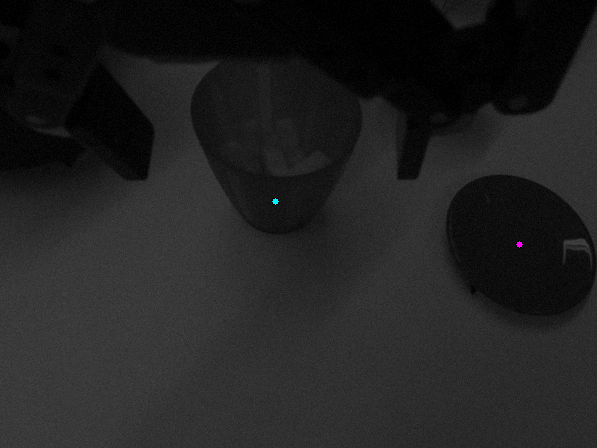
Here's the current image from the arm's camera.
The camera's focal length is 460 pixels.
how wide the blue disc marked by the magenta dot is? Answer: About 0.097 m.
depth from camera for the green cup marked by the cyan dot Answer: About 0.213 m.
